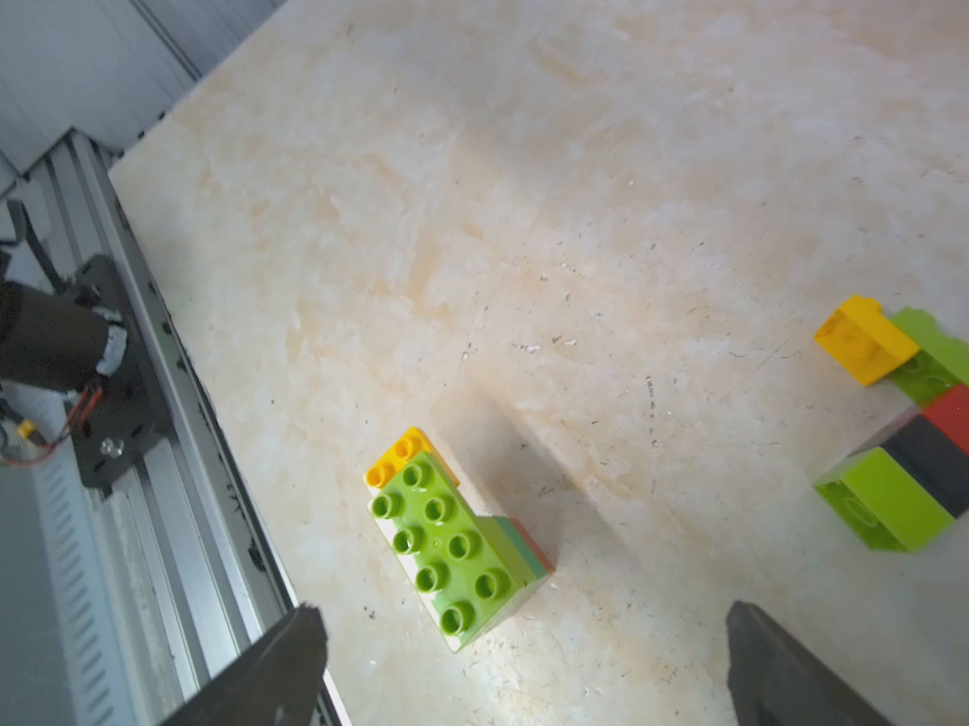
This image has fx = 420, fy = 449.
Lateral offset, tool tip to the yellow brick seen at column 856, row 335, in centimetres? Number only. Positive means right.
13.8
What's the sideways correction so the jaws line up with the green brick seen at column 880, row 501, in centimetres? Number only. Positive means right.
12.9
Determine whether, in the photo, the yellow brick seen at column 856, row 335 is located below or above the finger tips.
above
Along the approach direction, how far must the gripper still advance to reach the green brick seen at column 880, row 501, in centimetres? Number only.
5.6
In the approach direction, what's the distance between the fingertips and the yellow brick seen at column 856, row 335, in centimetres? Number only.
10.4
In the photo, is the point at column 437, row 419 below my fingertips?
no
